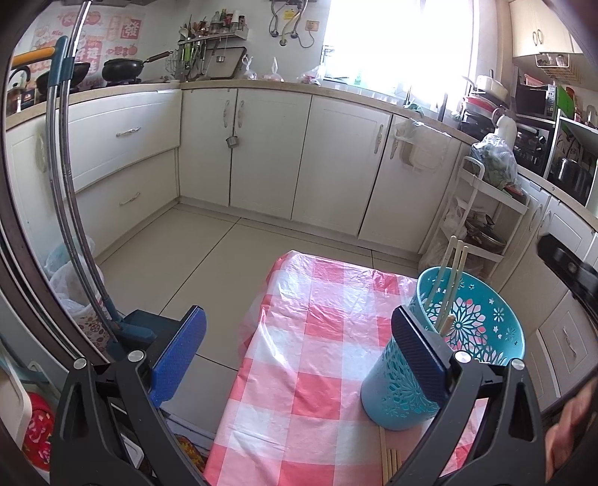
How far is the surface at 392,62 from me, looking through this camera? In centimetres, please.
110 centimeters

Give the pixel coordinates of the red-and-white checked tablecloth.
299,374

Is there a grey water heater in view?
no

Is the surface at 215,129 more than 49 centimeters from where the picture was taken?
yes

